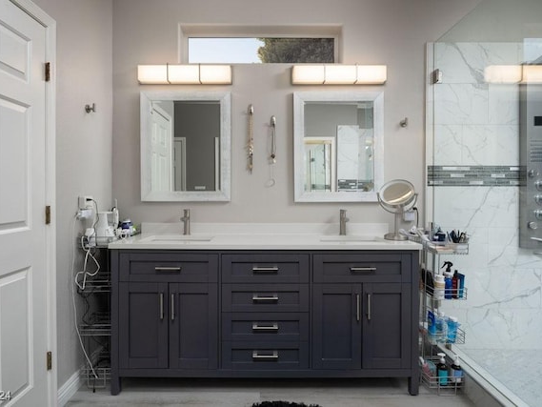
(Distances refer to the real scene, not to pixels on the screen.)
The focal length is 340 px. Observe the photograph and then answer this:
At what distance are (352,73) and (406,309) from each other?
5.40ft

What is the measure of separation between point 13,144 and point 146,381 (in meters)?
1.59

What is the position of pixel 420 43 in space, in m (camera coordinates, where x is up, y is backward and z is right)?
(1.20, -2.58, 1.12)

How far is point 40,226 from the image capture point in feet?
5.64

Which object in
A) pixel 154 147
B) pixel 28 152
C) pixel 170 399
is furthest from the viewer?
pixel 154 147

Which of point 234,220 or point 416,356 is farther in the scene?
point 234,220

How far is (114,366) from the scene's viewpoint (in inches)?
78.4

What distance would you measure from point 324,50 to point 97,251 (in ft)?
7.26

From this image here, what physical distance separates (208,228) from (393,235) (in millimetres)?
1329

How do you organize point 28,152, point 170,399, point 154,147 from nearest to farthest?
point 28,152 → point 170,399 → point 154,147

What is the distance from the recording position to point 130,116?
2.55 meters

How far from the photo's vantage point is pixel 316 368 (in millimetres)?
2035

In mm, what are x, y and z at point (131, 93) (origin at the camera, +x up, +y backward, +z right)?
(821, -2533, -1043)

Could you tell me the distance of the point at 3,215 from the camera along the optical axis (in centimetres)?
146

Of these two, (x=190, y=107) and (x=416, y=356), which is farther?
(x=190, y=107)

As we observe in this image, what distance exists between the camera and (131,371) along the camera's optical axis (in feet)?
6.54

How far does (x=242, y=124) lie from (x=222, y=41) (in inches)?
27.5

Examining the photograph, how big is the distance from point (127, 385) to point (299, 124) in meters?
2.10

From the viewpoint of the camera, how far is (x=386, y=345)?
2.05 meters

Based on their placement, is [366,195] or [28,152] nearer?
[28,152]

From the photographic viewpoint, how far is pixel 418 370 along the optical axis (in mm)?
2072

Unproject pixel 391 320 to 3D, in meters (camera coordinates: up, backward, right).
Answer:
(-0.70, -2.05, 0.72)

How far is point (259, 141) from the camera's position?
8.40 feet
